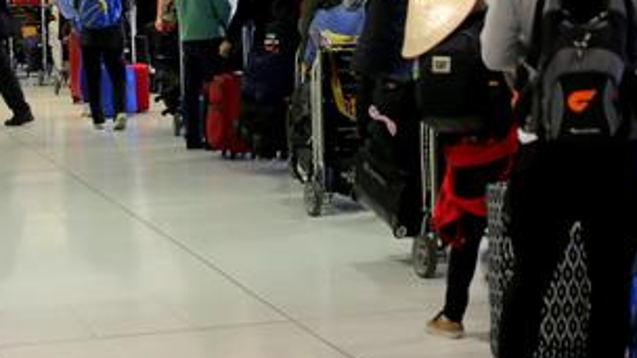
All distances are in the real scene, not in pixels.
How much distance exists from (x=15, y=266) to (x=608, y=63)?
177 inches

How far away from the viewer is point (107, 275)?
8156 millimetres

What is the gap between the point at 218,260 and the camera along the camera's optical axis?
27.7 feet

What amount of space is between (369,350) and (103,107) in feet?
31.1

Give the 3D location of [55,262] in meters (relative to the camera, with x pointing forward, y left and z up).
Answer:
(8.55, 1.24, -0.40)

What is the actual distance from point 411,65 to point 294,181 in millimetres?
3459

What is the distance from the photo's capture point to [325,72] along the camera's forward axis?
9.54 metres

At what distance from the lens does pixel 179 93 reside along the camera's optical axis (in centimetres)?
1465

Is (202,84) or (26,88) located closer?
(202,84)

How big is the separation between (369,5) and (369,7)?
4 centimetres

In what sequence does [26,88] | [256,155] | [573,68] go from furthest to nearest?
[26,88] > [256,155] > [573,68]

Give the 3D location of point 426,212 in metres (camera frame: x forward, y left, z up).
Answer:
(7.74, -0.47, -0.14)

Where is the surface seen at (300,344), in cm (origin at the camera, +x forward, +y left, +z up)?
(656, 6, -60)

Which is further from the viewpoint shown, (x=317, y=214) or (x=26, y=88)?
(x=26, y=88)

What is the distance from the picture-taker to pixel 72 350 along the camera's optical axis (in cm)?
659

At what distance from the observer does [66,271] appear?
327 inches

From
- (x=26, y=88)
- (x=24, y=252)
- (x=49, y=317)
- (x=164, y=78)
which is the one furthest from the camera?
(x=26, y=88)

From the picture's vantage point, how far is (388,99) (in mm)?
7652

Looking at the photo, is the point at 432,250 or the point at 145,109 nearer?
the point at 432,250

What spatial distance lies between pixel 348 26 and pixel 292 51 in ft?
4.69

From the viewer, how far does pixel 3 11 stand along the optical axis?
1543cm

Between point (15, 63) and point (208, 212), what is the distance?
43.8ft

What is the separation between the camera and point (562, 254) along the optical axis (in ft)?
17.3
